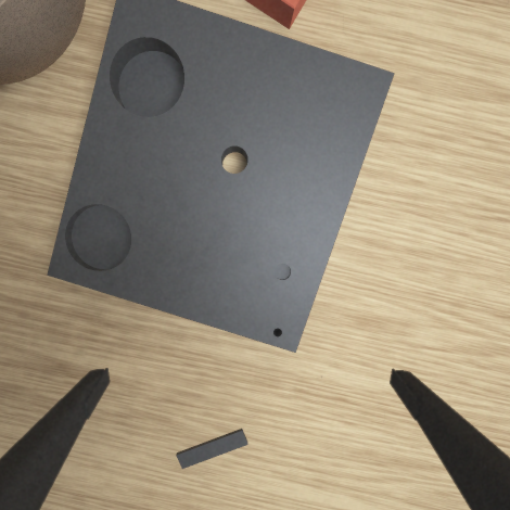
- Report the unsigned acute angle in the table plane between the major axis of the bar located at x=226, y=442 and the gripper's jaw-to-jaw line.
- approx. 22 deg
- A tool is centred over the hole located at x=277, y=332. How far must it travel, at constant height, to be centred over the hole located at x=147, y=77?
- approx. 20.6 cm
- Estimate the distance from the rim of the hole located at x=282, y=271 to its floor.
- approx. 0.3 cm
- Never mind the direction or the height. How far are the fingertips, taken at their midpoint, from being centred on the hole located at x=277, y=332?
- approx. 3.9 cm
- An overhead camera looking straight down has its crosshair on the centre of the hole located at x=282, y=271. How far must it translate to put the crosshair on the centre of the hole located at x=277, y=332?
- approx. 4.7 cm
